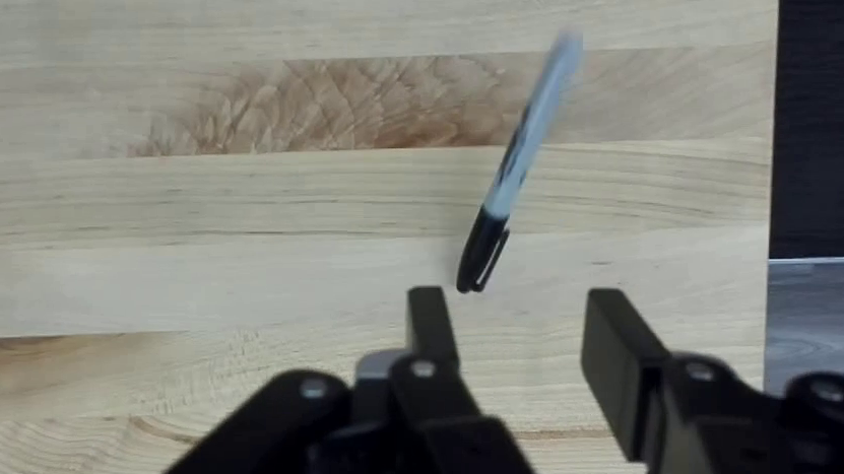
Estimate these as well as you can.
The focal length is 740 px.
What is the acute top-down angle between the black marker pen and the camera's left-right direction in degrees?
67°.
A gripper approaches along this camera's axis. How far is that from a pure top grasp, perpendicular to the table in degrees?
7°.
